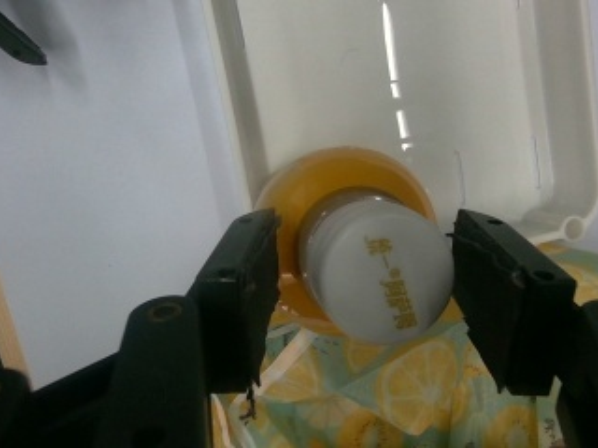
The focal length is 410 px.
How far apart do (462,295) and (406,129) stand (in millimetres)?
172

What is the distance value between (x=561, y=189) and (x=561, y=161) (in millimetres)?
18

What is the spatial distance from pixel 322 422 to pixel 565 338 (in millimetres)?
217

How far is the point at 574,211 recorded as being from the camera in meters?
0.235

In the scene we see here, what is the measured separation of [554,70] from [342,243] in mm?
236

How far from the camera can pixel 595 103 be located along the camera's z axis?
0.220 meters

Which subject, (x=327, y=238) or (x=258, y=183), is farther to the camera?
(x=258, y=183)

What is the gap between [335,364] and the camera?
17.8cm

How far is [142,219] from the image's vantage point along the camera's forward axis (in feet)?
0.791

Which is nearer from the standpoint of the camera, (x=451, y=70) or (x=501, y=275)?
(x=501, y=275)

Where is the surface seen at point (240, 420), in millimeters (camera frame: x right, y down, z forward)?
(-32, 110, 229)

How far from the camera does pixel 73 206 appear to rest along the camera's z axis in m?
0.237

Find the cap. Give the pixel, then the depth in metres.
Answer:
[376, 280], 0.087 metres

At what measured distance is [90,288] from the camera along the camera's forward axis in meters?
0.242

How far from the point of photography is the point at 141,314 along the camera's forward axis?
68mm

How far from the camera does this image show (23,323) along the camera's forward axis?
0.241 metres

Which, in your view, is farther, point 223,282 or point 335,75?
point 335,75

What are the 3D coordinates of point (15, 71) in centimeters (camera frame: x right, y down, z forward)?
(-15.1, -8.2, 22.6)
